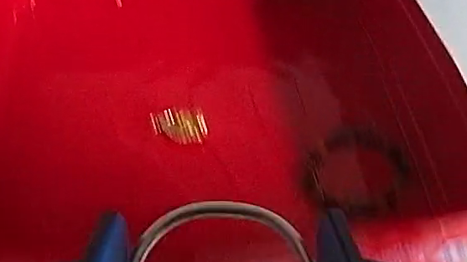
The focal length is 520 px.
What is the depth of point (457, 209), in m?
0.257
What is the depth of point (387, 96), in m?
0.332
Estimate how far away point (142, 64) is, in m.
0.325
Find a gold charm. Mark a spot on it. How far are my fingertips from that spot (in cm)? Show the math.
Where the fingertips would meet: pixel (221, 234), depth: about 13.1 cm
Gold charm: pixel (184, 125), depth: about 29.6 cm
Forward = object depth - fingertip depth = 29.6 - 13.1 = 16.5 cm
Right of the fingertips: about -2.2 cm
Down from the fingertips: about -2.0 cm
Straight-line distance = sqrt(forward^2 + right^2 + down^2) = sqrt(16.5^2 + (-2.2)^2 + (-2.0)^2) = 16.8 cm
